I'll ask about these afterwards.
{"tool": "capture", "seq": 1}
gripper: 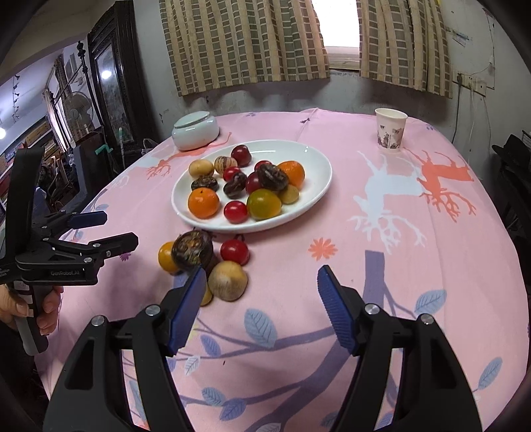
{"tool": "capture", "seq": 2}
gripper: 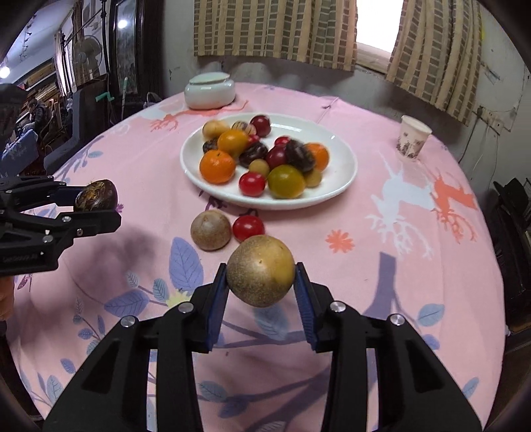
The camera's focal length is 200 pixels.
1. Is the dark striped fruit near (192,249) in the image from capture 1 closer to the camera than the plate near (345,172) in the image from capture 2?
Yes.
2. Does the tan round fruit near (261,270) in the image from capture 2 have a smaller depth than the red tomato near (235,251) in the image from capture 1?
Yes.
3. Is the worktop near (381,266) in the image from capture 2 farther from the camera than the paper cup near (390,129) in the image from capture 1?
No.
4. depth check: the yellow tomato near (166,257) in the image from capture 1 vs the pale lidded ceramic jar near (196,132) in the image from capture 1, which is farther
pale lidded ceramic jar
